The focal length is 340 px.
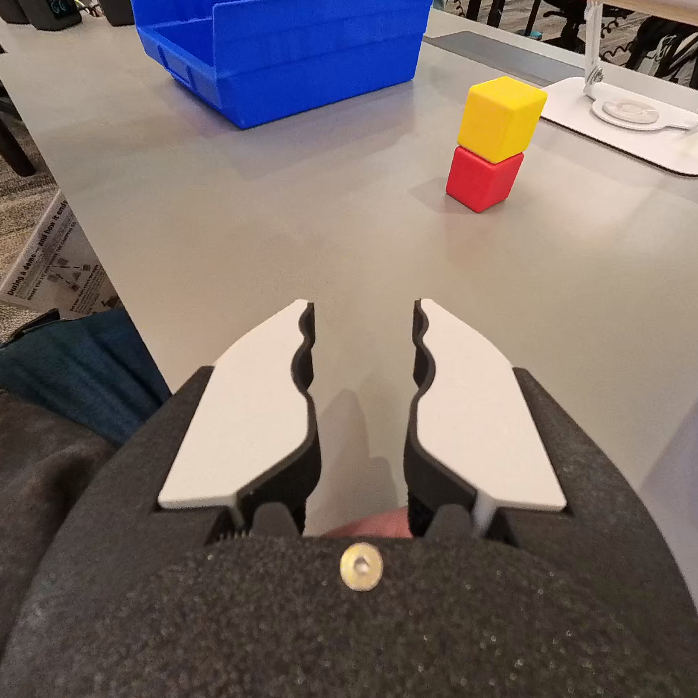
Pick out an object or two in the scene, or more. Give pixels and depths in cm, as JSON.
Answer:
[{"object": "red cube", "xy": [482, 178], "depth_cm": 26.2}, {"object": "table", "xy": [266, 229], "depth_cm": 27.3}, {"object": "blue bin", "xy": [275, 39], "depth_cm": 31.3}]

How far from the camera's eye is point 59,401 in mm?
326

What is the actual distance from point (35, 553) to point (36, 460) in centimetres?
7.4

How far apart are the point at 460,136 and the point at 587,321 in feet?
0.563

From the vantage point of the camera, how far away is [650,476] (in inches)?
6.59

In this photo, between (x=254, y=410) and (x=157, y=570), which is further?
(x=254, y=410)

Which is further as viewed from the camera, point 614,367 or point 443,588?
point 614,367

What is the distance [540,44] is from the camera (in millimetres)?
550

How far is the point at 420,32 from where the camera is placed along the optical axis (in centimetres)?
40.2

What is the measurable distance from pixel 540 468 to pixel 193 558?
0.062 metres

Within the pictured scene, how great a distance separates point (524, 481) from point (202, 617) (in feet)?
0.183

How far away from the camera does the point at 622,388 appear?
194mm

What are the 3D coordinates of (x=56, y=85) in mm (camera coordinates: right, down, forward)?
(-360, -329, 426)

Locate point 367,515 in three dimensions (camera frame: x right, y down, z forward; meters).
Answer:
(0.009, 0.075, 0.161)

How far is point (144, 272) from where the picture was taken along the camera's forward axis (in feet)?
0.809

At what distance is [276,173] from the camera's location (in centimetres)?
31.8

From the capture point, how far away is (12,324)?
1120mm
